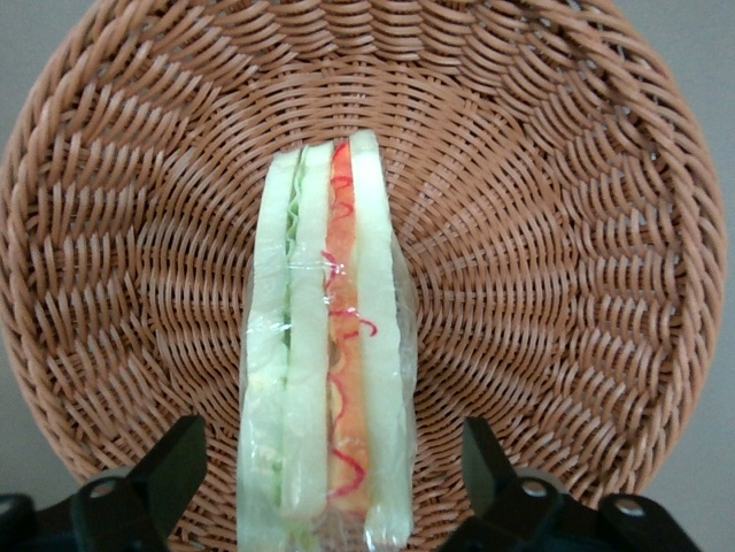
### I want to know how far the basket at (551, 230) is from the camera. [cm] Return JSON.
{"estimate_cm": 20.8}

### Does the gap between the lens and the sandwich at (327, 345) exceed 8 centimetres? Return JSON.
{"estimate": true}

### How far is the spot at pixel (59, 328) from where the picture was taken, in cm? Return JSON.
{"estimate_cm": 19.6}

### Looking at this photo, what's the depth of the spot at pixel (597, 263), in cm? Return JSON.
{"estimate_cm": 20.3}

